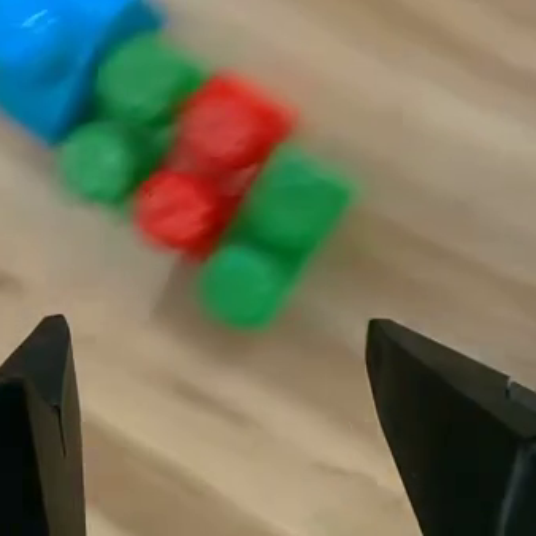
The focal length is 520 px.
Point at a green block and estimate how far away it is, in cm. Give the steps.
Location: (149, 76)
Edge pixels: (115, 118), (173, 47)
Size in pixels = √((173 − 115)² + (118 − 47)²) = 92 px
Actual size ≈ 3.2 cm
Depth = focal length × actual size ÷ size in pixels = 520 × 3.2 ÷ 92 = 18.1 cm
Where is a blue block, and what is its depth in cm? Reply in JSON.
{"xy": [57, 19], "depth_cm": 16.0}
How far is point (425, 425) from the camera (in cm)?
8.1
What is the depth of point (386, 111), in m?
0.184
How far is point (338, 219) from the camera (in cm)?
19.3
